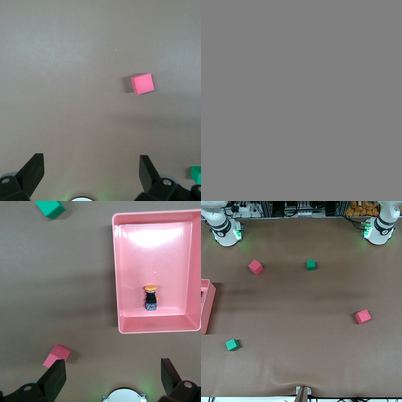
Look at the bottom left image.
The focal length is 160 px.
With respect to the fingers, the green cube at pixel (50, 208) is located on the left.
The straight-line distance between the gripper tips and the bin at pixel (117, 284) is 29.1 centimetres.
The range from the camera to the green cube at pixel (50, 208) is 42.3 centimetres.
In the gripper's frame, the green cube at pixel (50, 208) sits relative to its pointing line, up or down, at 27.5 centimetres up.
